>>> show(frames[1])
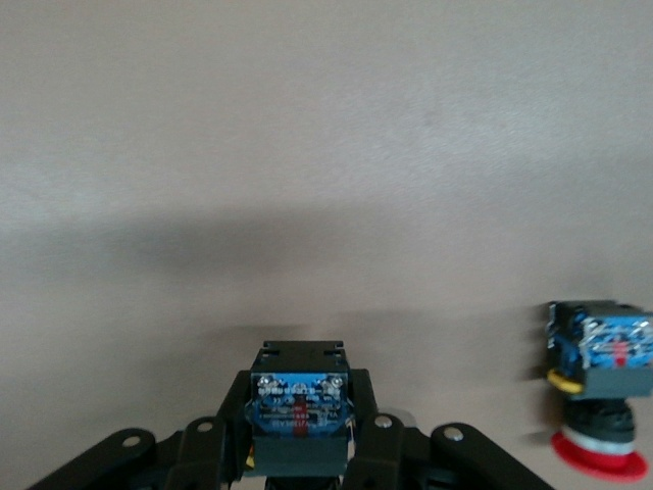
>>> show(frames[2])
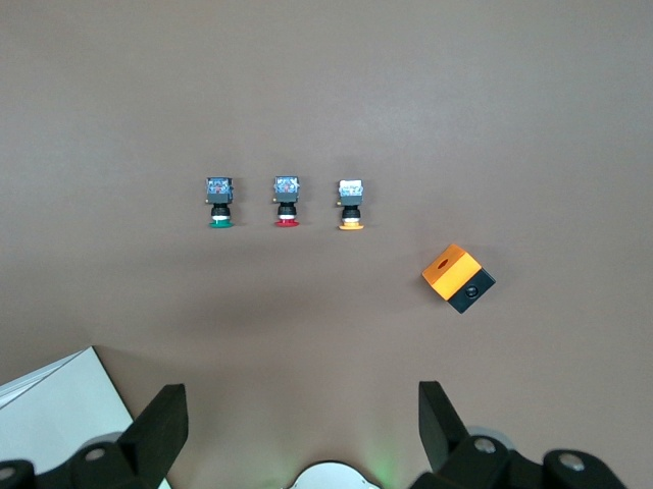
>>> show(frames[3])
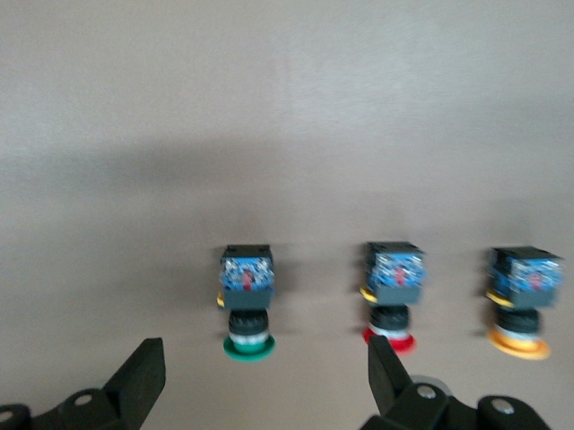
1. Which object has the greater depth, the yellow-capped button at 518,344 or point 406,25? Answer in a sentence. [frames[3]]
That's the yellow-capped button at 518,344.
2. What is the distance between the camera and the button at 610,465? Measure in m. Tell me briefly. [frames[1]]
About 0.180 meters from the camera.
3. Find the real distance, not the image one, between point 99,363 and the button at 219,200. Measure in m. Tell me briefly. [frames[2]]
Best guess: 0.371 meters.
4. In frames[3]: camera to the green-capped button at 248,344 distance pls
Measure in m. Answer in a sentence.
I'd estimate 0.245 meters.
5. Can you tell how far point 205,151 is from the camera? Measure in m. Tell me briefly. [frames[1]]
Close to 0.187 meters.
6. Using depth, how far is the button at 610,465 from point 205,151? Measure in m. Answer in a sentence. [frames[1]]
I'd say 0.237 meters.
